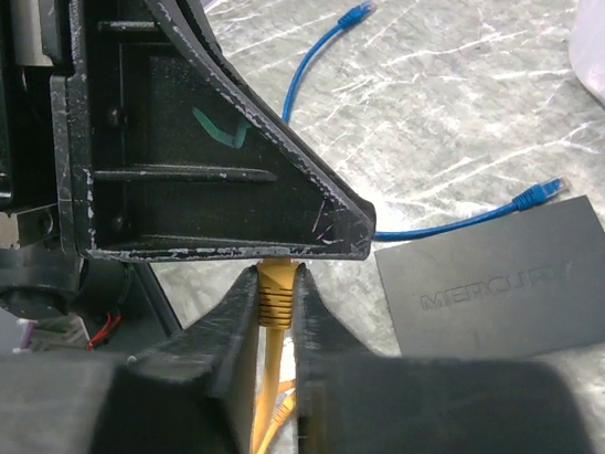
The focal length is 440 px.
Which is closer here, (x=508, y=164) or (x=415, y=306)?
(x=415, y=306)

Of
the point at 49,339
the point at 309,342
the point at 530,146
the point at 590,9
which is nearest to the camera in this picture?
the point at 309,342

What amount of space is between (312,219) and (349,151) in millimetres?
290

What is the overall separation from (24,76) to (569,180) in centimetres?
37.1

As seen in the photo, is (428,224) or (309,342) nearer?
(309,342)

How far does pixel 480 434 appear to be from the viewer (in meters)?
0.031

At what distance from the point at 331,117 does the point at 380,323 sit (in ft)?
0.666

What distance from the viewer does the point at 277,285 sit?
0.134 metres

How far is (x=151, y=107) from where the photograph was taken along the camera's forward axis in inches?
4.92

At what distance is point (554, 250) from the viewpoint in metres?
0.310

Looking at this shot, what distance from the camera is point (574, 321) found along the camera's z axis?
0.293 metres

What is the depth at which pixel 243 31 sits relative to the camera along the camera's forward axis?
50.0 cm

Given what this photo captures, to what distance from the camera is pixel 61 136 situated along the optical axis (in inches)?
4.42

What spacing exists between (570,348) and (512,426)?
313 mm

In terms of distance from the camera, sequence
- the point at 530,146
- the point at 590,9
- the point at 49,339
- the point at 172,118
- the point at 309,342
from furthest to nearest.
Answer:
the point at 49,339 > the point at 530,146 > the point at 590,9 > the point at 172,118 > the point at 309,342

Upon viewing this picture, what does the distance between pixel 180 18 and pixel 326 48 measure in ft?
1.215

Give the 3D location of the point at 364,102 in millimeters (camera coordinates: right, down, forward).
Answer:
(61, -122, 424)

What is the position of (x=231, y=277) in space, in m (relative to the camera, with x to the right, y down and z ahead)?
(-0.066, 0.047, 0.399)

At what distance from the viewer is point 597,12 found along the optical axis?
0.977 feet

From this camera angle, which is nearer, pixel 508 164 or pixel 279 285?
pixel 279 285

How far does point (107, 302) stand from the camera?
1.276 ft

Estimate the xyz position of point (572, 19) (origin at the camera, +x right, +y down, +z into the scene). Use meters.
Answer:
(0.244, -0.188, 0.394)
